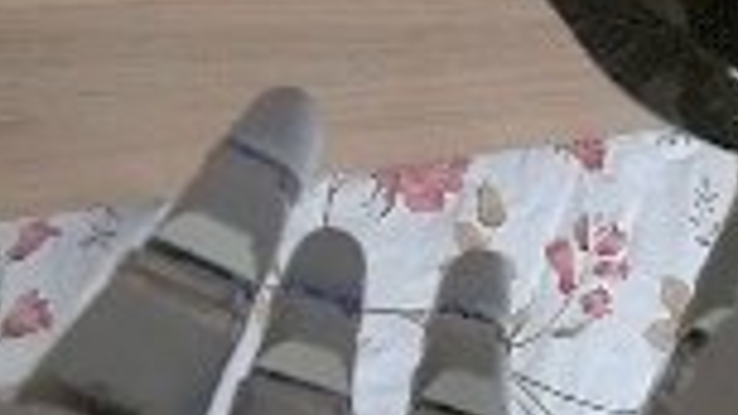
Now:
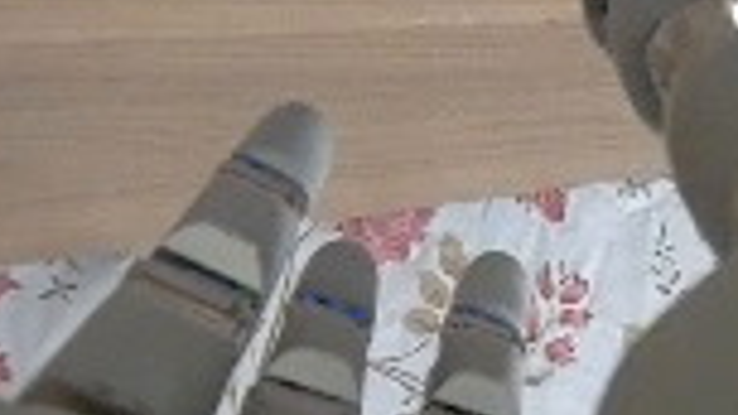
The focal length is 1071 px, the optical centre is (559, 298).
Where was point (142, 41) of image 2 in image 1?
[170, 0]
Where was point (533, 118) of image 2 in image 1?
[568, 70]
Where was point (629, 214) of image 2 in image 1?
[669, 164]
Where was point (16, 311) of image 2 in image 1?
[57, 257]
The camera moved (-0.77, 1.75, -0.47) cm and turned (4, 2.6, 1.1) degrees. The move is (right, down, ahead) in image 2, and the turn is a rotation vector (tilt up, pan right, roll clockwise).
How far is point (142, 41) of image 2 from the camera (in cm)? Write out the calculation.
In image 1: (170, 0)
Lens distortion: small, but non-square pixels can throw off triangulation
Depth by eye ≈ 39.7 cm
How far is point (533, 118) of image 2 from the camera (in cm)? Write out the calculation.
In image 1: (568, 70)
Lens distortion: small, but non-square pixels can throw off triangulation
Depth by eye ≈ 55.9 cm
